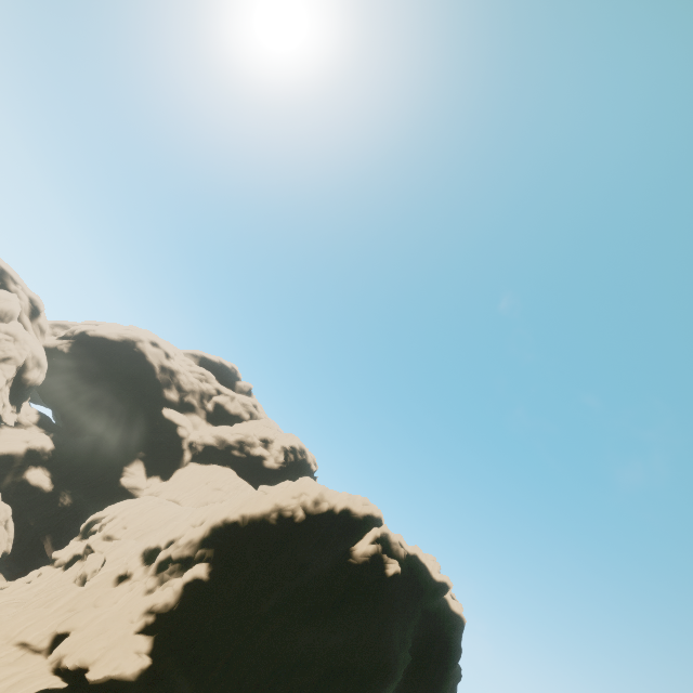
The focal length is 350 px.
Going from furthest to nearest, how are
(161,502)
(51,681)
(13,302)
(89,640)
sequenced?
(13,302)
(161,502)
(89,640)
(51,681)

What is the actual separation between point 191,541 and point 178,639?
6236mm

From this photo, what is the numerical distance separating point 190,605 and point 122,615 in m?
5.19

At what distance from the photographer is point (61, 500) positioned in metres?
78.2

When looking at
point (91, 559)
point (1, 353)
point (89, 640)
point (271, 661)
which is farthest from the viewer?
point (1, 353)

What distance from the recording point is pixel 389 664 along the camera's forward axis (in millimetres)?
28578

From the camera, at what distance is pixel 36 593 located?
106 feet

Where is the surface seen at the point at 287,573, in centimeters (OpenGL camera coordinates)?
(-488, -1875, -2864)

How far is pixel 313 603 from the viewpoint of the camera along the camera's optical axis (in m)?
26.4

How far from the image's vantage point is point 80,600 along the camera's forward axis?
88.4 ft

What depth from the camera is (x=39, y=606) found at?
2939cm

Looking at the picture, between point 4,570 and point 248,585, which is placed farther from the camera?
point 4,570

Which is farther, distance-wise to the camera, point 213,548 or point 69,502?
point 69,502

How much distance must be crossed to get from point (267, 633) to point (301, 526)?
7750 millimetres

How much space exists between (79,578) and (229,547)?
19810 mm

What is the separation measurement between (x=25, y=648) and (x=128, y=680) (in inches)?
311

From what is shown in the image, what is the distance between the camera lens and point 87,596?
27.7 metres

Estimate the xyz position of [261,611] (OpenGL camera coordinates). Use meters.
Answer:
(-6.66, -20.74, -27.14)

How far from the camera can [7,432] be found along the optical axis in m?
78.8

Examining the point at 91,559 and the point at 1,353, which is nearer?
the point at 91,559

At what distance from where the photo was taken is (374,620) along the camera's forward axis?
91.6ft

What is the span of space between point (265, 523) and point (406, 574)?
13885 mm

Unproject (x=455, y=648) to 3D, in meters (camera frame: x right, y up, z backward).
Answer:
(11.67, -32.34, -37.16)
